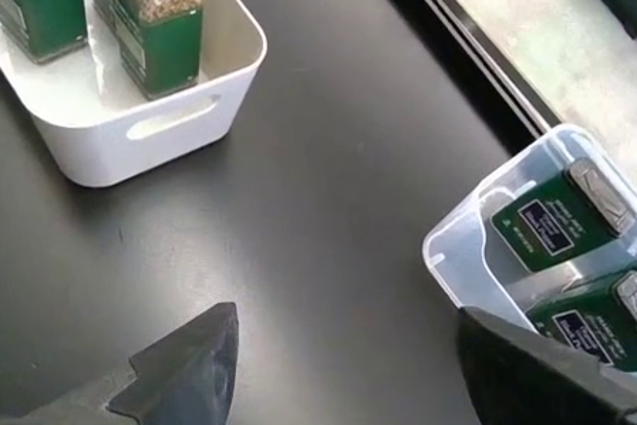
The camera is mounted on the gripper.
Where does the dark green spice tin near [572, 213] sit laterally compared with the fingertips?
Right 0.175 m
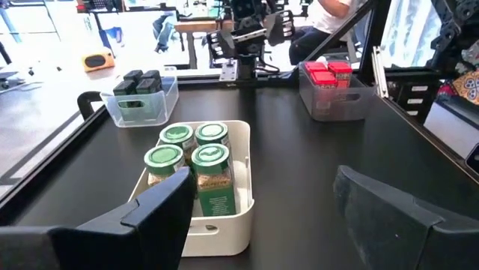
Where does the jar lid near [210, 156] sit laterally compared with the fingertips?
Left 0.046 m
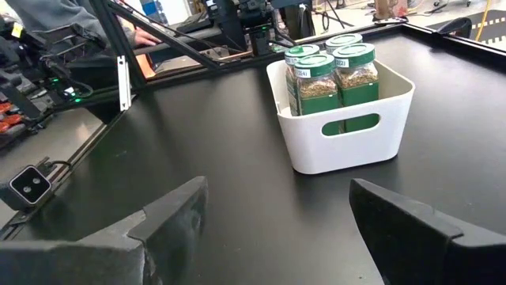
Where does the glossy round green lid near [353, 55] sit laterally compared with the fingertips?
Right 0.094 m
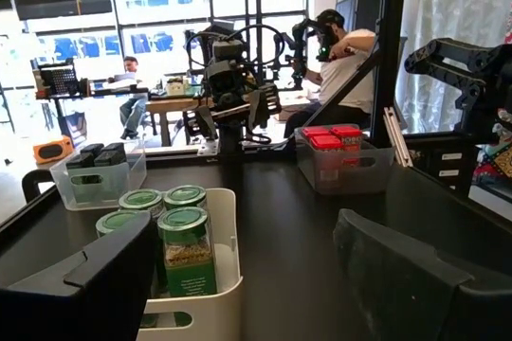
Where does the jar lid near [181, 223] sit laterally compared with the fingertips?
Left 0.041 m
